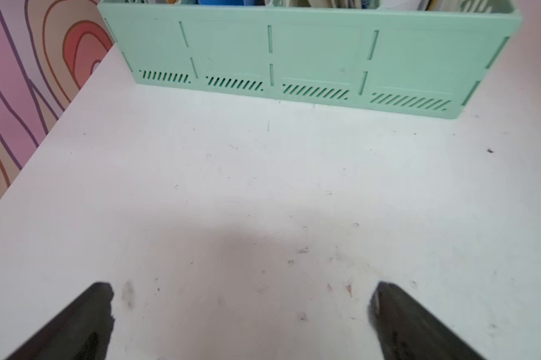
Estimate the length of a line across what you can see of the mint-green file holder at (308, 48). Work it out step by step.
Actual size ≈ 32.0 cm
Edge pixels: (116, 46), (511, 37)
Size in pixels = √((511 − 116)² + (46 − 37)²) = 395 px
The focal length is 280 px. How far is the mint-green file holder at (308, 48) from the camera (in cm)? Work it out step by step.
Distance = focal length × actual size / size in pixels = 280 × 32.0 / 395 = 22.7 cm
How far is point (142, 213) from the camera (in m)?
0.227
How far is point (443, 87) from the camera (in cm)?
22.2
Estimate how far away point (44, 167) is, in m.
0.268
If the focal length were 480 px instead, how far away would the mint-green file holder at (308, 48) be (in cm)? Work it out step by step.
Distance = focal length × actual size / size in pixels = 480 × 32.0 / 395 = 38.9 cm
